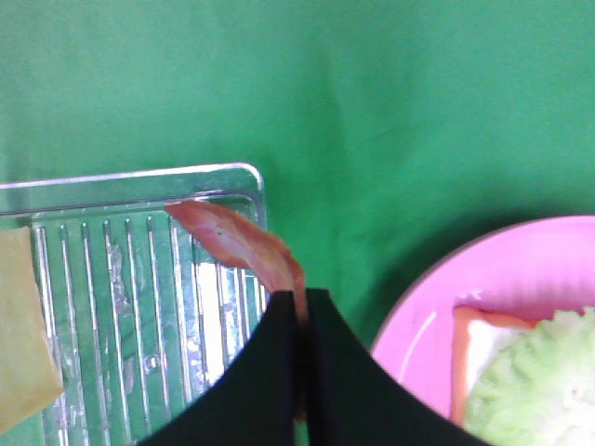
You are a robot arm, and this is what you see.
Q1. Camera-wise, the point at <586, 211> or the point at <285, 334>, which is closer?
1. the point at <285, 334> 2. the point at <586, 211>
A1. 1. the point at <285, 334>

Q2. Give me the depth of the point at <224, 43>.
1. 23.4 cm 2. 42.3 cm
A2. 1. 23.4 cm

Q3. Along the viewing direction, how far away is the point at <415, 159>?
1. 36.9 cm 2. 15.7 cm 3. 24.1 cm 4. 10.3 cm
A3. 3. 24.1 cm

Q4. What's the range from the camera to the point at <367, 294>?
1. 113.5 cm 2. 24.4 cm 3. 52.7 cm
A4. 2. 24.4 cm

